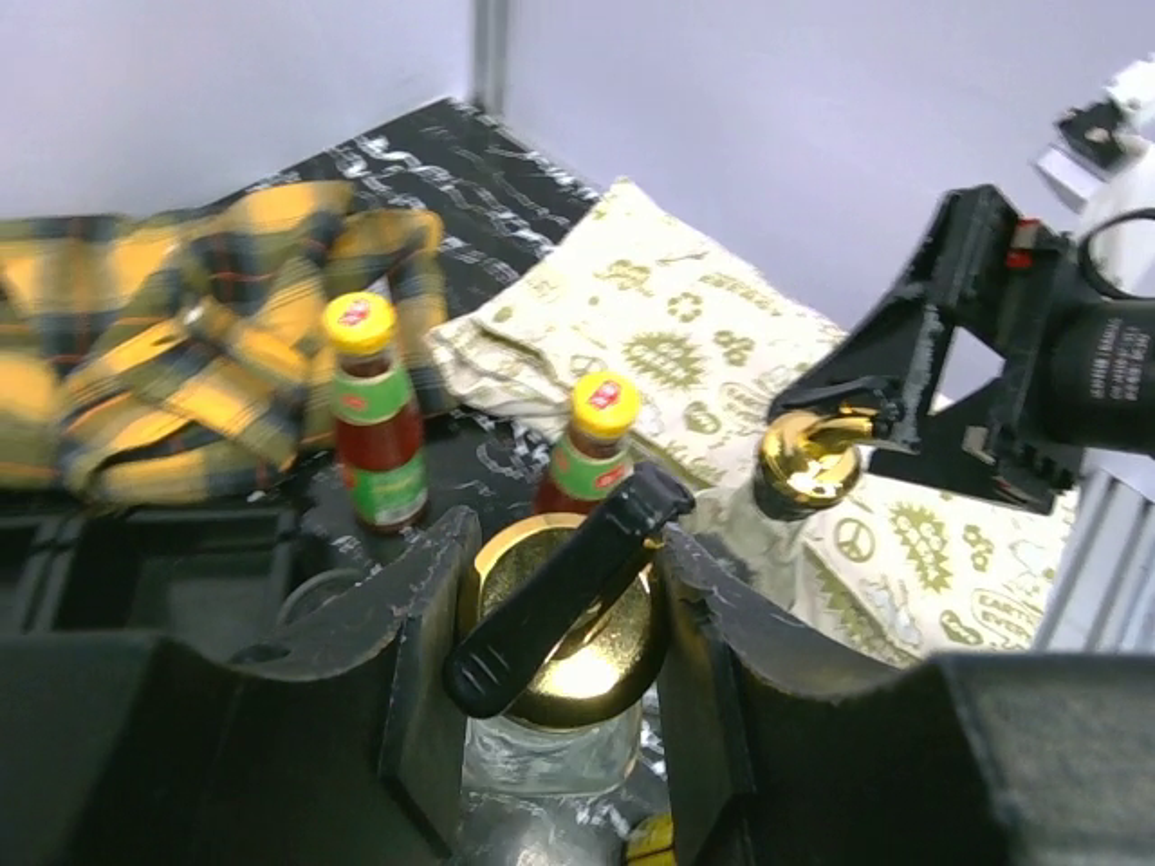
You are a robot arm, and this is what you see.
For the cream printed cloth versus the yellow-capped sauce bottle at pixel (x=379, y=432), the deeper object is the cream printed cloth.
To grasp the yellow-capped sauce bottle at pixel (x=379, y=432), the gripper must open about 45mm.
